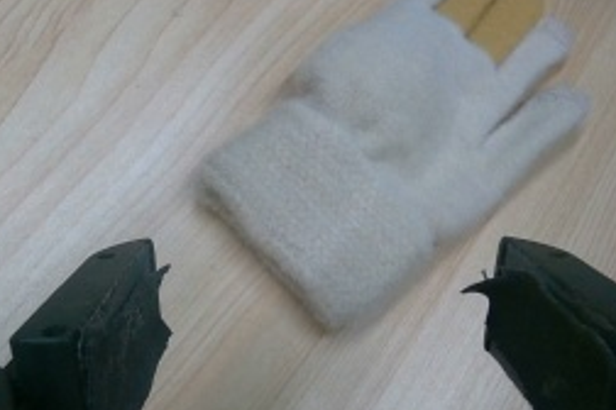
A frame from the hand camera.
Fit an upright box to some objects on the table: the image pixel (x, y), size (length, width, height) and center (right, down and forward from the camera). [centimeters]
- white knit glove: [397, 137]; [18.4, 8.2, 2.9]; [4.9, -3.5, 21.4] cm

